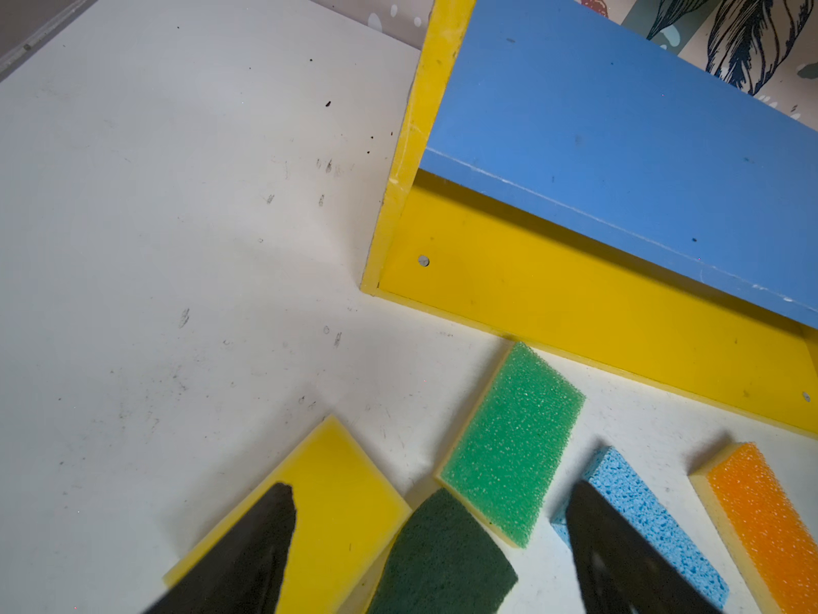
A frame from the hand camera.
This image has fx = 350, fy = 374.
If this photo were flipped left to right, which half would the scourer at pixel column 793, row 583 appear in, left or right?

left

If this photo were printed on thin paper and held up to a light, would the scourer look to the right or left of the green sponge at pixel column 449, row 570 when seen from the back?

left

